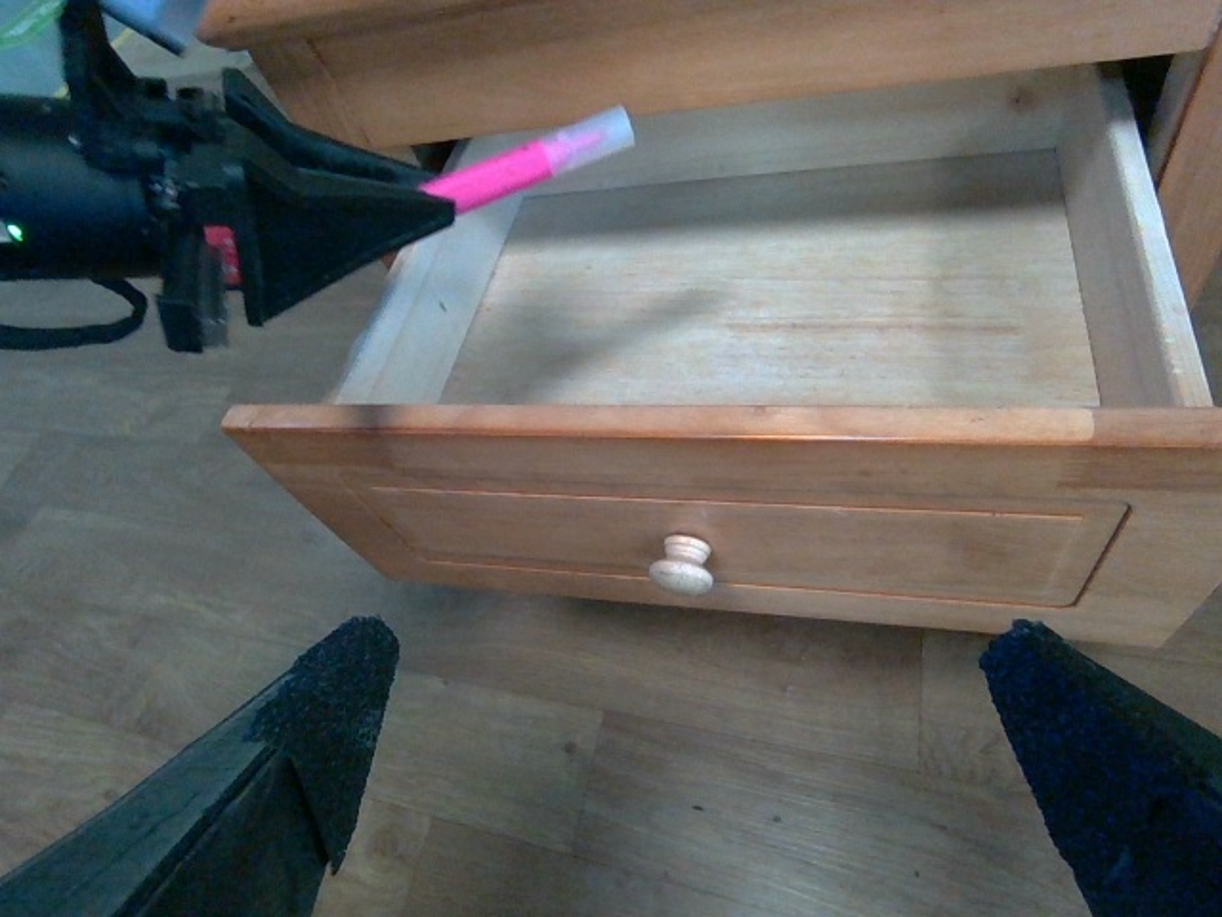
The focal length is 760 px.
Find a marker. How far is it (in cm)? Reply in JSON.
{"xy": [526, 161], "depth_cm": 28.9}
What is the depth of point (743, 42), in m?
0.327
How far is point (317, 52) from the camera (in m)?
0.374
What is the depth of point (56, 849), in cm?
6.1
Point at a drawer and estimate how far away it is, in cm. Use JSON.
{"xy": [841, 553], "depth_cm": 29.4}
